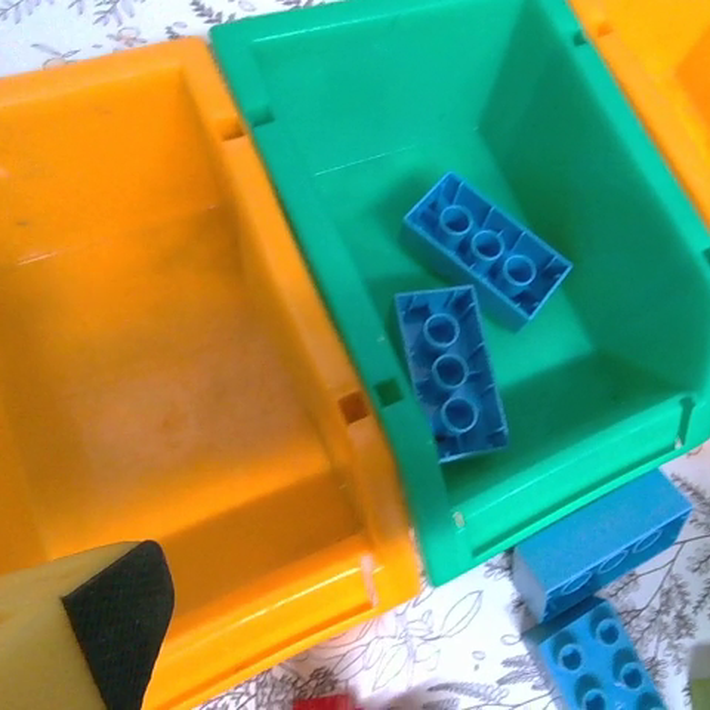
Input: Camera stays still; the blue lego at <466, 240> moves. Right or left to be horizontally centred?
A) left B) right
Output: A) left
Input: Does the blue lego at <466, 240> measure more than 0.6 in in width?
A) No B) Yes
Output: B) Yes
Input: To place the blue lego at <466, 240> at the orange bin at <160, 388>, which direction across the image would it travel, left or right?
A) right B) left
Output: B) left
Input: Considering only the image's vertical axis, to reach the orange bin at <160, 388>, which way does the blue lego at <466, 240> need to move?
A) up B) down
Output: B) down
